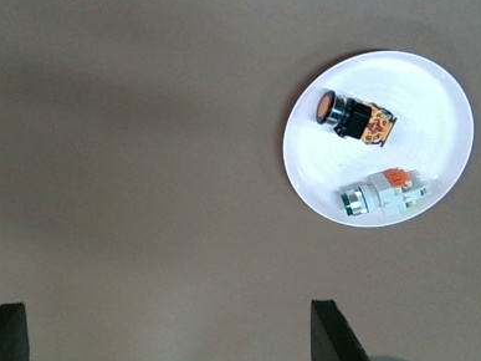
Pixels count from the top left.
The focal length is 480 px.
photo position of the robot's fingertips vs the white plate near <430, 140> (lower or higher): lower
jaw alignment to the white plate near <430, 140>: 244 mm right, then 18 mm up
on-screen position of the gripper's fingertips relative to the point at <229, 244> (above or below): below
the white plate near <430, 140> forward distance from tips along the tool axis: 318 mm
